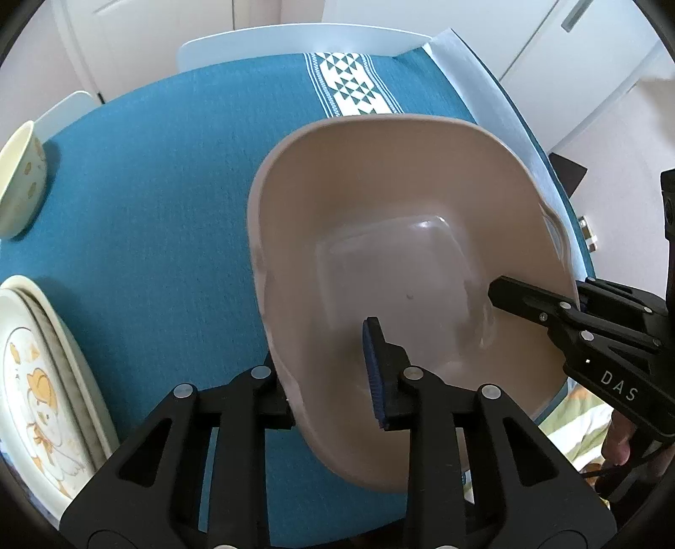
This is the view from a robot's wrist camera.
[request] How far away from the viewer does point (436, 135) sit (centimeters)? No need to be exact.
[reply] About 9 cm.
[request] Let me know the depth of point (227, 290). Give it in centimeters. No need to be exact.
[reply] About 12 cm.
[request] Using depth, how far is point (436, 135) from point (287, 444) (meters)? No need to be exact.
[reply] About 0.17 m.
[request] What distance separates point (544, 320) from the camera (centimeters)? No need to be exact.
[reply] About 9 cm.
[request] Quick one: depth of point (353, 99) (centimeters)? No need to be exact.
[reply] About 17 cm.
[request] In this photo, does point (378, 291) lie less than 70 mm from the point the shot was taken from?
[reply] No.
